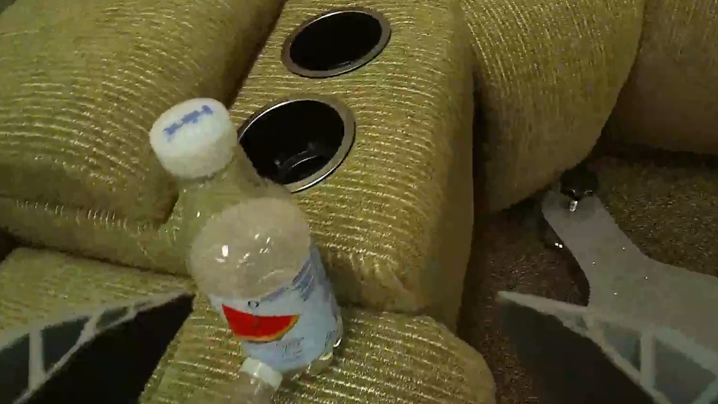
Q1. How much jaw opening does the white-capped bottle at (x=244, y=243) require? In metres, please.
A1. approximately 0.063 m

